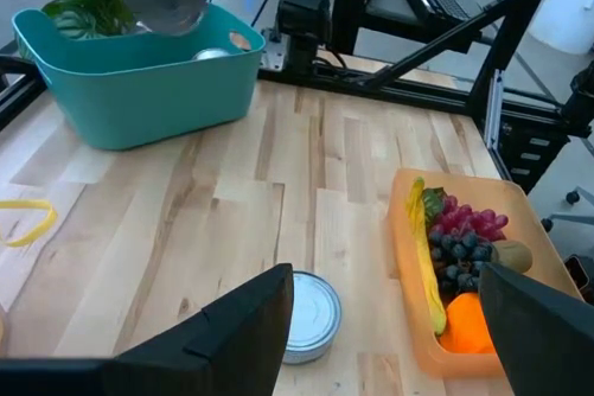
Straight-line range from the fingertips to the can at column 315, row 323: 11 inches.
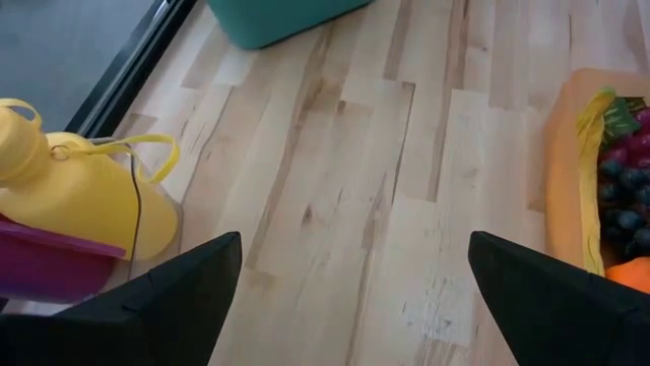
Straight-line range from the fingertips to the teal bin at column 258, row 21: 15 inches.
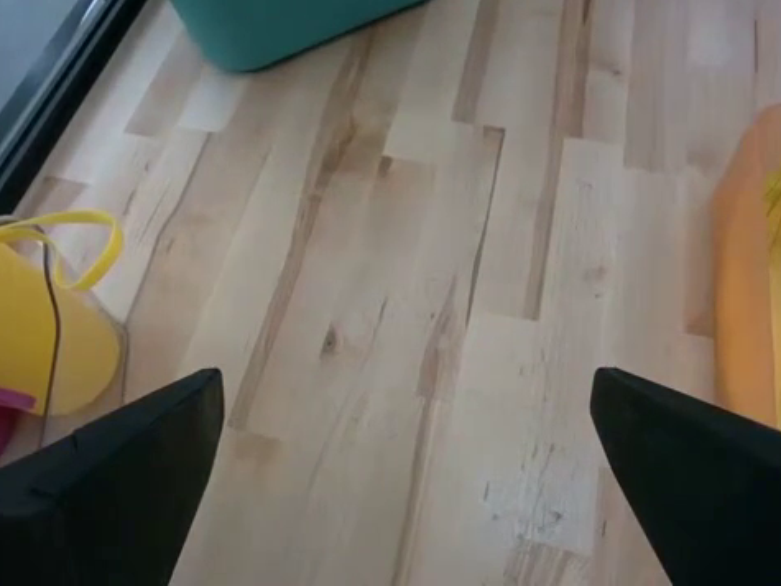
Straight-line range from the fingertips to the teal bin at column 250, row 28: 15 inches.
